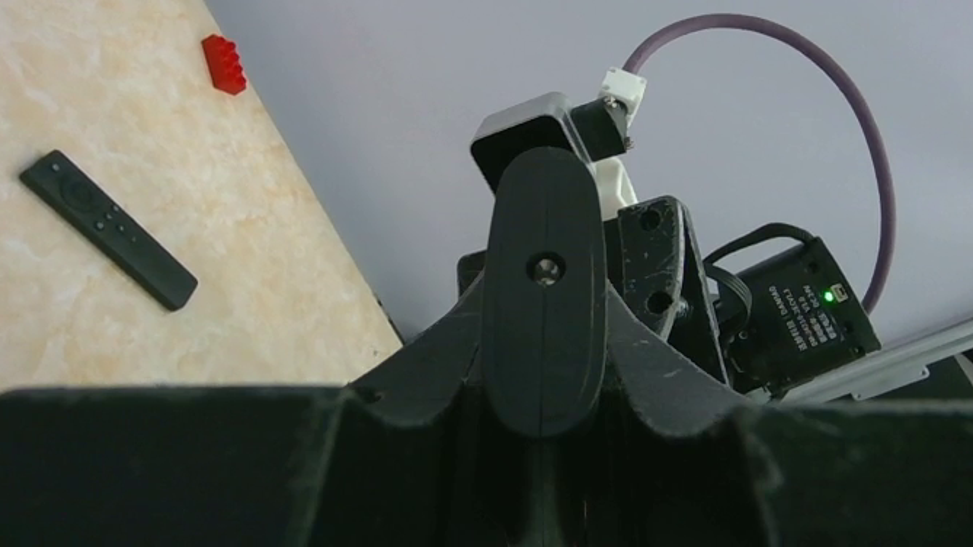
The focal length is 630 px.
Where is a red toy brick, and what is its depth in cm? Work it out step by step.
Pixel: (226, 70)
Endpoints: (215, 35), (233, 94)
Size in pixels = √((233 - 215)² + (94 - 35)²) = 62 px
Actual size ≈ 7.0 cm
Distance from the camera = focal length × actual size / size in pixels = 630 × 7.0 / 62 = 71.1 cm
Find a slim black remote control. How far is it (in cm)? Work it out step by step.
Pixel: (54, 179)
Endpoints: (35, 162), (188, 296)
Size in pixels = √((188 - 35)² + (296 - 162)²) = 203 px
Actual size ≈ 14.9 cm
Distance from the camera = focal length × actual size / size in pixels = 630 × 14.9 / 203 = 46.2 cm
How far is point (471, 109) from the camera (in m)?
0.824
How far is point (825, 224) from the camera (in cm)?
81.4
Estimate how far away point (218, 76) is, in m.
0.711
